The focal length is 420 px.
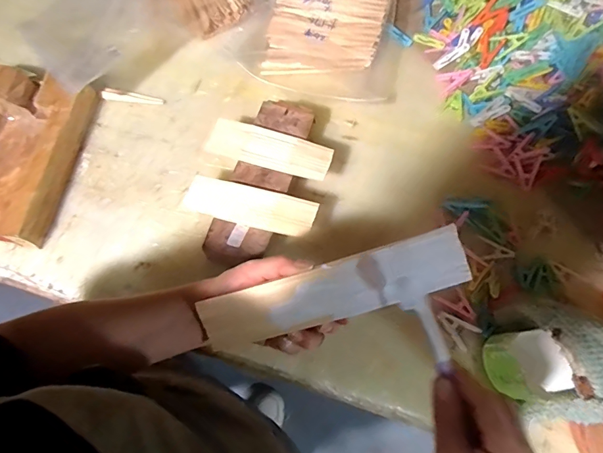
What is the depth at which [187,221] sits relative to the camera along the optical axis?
618 mm

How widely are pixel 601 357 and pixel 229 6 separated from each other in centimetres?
71.4

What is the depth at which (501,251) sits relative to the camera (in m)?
0.615

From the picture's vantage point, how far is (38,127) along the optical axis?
645 millimetres

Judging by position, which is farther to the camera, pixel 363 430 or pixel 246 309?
pixel 363 430

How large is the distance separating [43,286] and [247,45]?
1.646 ft

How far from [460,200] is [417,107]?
6.71 inches

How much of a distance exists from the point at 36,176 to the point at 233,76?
0.342 m

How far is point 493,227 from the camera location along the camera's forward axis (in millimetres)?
627

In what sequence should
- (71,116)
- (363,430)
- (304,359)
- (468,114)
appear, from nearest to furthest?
1. (304,359)
2. (71,116)
3. (468,114)
4. (363,430)

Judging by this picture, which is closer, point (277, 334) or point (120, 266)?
point (277, 334)

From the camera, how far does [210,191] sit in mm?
570

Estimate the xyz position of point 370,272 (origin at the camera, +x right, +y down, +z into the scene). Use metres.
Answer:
(0.060, 0.040, 0.375)

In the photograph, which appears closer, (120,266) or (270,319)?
(270,319)

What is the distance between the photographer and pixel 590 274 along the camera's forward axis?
63.1cm

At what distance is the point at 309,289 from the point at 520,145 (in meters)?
0.464

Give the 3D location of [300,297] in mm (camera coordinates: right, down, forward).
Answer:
(-2, 64, 378)

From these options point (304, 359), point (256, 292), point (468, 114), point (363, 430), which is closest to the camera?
point (256, 292)

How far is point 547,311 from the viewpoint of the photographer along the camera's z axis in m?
0.497

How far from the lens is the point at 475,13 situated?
703 mm

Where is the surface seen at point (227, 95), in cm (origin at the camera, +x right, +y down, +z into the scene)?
(-12.7, -22.3, 70.1)

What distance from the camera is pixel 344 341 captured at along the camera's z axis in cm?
56.1

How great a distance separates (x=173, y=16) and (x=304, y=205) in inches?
16.95
